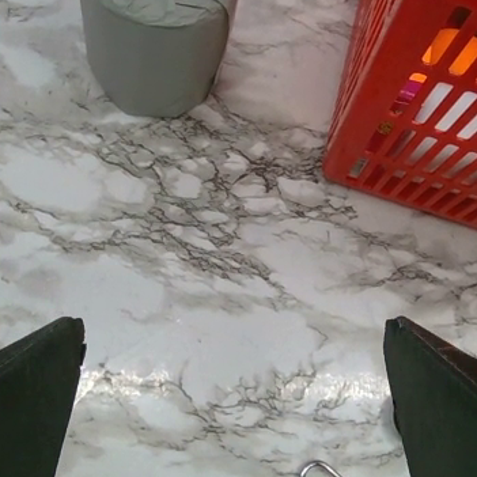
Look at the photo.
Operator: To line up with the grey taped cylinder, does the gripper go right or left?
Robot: left
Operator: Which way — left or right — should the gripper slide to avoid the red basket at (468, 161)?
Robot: left
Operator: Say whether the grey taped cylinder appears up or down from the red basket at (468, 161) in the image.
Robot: up
